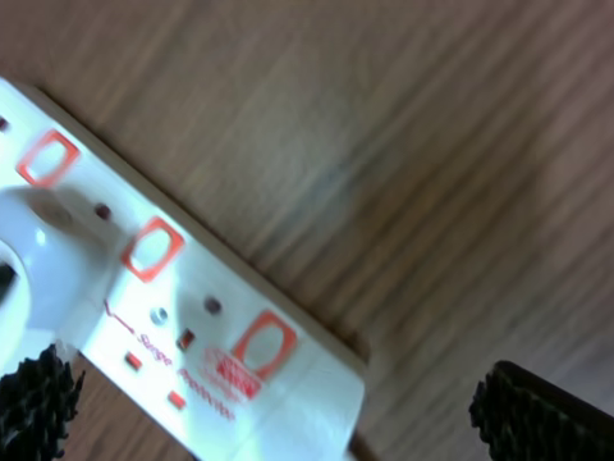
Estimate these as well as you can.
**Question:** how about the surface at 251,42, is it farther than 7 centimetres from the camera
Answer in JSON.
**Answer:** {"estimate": true}

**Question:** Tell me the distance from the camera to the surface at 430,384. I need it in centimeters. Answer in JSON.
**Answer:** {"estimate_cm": 16.4}

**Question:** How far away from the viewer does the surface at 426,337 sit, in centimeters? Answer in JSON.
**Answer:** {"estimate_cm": 16.2}

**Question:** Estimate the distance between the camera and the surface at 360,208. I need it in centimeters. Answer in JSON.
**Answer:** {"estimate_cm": 16.1}

